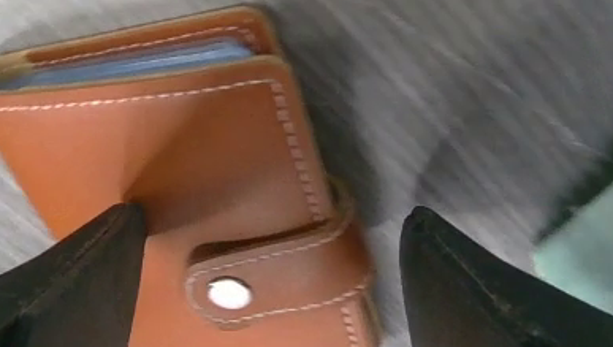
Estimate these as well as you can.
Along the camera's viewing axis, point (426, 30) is 12.8cm out.
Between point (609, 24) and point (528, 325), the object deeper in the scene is point (609, 24).
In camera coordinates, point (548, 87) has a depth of 13.0cm.
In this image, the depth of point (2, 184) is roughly 18.5cm.
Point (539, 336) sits 7.8cm from the camera.
